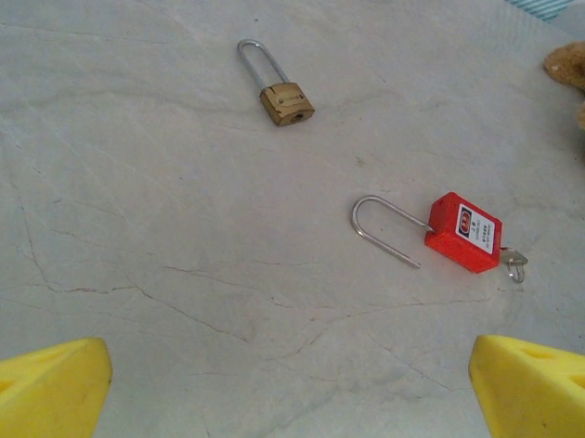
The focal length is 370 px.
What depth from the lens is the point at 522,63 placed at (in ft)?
1.42

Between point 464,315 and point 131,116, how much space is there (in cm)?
24.1

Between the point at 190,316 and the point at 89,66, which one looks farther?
the point at 89,66

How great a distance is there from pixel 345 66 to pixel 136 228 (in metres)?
0.22

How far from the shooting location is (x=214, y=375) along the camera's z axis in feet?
0.55

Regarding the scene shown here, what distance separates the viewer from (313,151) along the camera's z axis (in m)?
0.25

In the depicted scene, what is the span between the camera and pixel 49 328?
15.1 centimetres

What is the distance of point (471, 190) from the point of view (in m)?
0.29

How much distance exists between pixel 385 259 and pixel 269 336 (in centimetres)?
9.3

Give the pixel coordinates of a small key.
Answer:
(514, 265)

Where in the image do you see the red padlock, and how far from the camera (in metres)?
(463, 232), 0.241 metres

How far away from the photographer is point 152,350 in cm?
16.2

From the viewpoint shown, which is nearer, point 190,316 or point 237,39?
point 190,316

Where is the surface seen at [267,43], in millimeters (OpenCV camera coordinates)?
(-19, -135, 279)

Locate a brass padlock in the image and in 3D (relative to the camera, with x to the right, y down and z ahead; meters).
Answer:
(286, 100), at (-0.004, -0.079, 0.242)

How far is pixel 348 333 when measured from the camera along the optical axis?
0.663 ft

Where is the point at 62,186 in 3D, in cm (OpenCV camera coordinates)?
(-11.4, -1.6, 17.7)

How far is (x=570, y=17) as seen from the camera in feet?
1.75

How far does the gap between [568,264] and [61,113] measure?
38.1 cm

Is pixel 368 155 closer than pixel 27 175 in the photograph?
No
